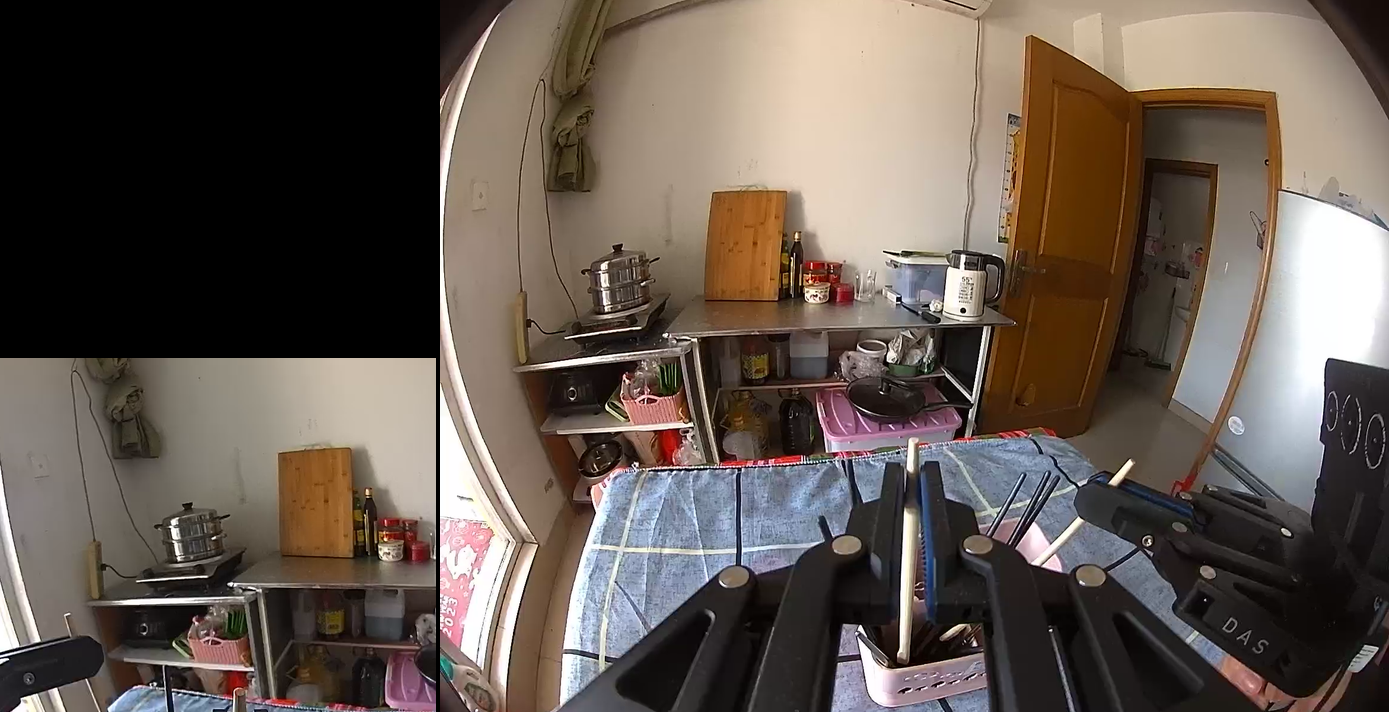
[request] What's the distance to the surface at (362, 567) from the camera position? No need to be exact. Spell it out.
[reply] One hundred twenty-six centimetres.
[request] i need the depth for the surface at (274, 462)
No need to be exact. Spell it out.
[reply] One hundred fifty-nine centimetres.
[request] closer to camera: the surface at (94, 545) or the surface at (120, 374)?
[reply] The surface at (94, 545).
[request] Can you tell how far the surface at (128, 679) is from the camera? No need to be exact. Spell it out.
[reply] One hundred sixty centimetres.
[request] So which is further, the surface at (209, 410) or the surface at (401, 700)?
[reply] The surface at (209, 410).
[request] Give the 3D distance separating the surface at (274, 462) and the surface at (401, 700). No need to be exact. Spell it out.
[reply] One hundred six centimetres.
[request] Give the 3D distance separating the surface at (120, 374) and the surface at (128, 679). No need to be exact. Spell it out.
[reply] One hundred forty-eight centimetres.
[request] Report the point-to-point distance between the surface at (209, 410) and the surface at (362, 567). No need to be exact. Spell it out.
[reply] Ninety-seven centimetres.
